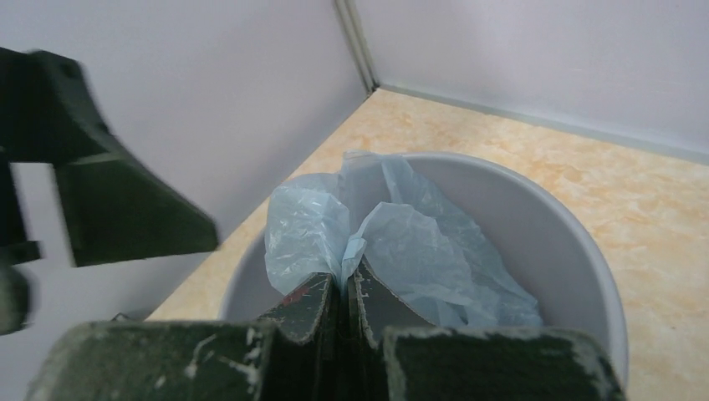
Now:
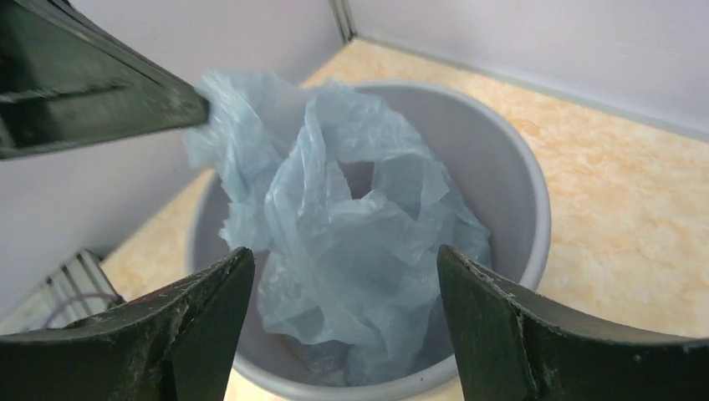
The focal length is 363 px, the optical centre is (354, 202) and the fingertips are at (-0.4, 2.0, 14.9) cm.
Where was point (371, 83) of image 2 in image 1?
[406, 155]
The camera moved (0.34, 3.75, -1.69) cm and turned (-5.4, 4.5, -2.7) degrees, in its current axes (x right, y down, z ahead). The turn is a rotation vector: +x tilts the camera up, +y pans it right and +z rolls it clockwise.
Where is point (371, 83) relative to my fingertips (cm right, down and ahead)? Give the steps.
Same point in image 1: (406, 155)
Lens distortion: small
Without the rotation = (406, 155) rotated by (5.4, -4.5, 2.7) degrees = (381, 122)
Disparity in y = 122 - 83 = 39 px
Pixels from centre = 122 - 202 = -80 px
Depth = (focal length × move down - pixels from centre × move ahead) / disparity = (363 × 3.75 - (-80) × (-1.69)) / 39 = (1361.25 - 135.2) / 39 = 1226.05 / 39 = 31.4 cm
Right of the camera = (x - centre x) × depth / focal length = (371 - 354) × 31.4 / 363 = 1.5 cm
Down from the camera = (y - centre y) × depth / focal length = (83 - 202) × 31.4 / 363 = -10.3 cm
Offset = (right, down, depth) - fingertips = (1.5, -10.3, 31.4) - (-0.4, 2.0, 14.9) = (1.9, -12.3, 16.5) cm
Between the fingers? no
